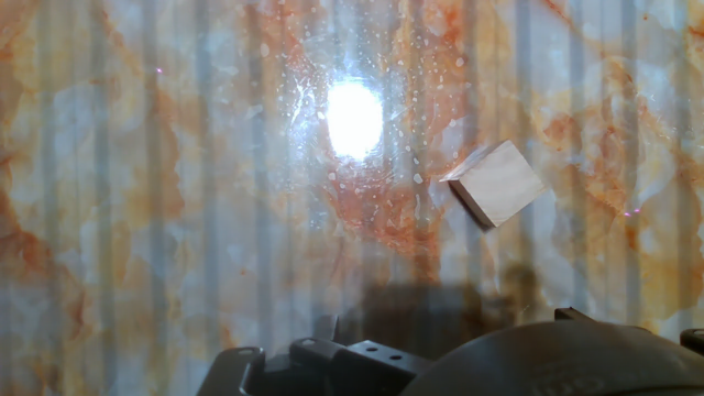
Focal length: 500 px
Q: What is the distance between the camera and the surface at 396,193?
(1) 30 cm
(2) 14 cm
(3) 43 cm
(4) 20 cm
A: 3
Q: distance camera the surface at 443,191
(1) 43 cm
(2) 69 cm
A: 1
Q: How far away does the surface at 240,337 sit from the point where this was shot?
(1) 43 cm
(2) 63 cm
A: 1
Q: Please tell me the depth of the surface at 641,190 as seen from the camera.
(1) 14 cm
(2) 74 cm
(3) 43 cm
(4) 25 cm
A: 3
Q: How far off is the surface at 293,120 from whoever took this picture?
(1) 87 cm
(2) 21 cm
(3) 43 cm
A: 3
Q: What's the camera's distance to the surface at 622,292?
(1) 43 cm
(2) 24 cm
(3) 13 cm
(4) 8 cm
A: 1
